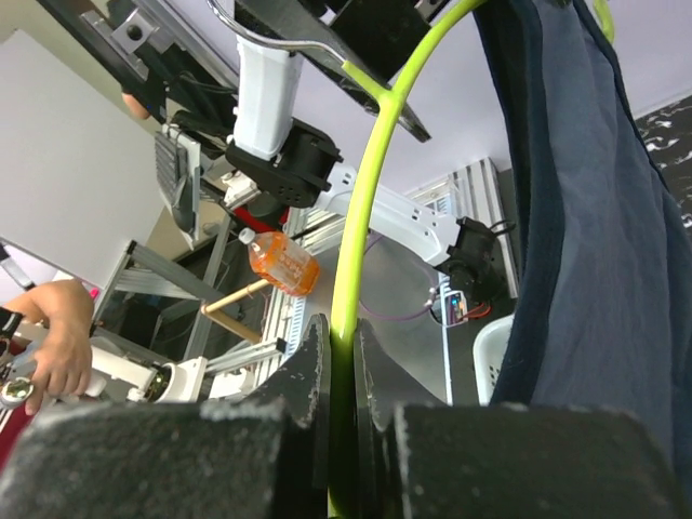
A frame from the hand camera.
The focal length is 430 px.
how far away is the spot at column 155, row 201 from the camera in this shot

~227.0 centimetres

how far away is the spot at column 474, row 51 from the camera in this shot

~69.2 centimetres

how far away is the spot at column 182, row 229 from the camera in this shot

~78.5 centimetres

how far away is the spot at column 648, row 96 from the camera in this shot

~69.7 centimetres

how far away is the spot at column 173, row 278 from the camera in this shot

~230.2 centimetres

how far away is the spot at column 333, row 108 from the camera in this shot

~80.6 centimetres

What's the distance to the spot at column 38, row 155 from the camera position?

~186.6 centimetres

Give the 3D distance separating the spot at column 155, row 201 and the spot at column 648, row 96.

~220.7 centimetres

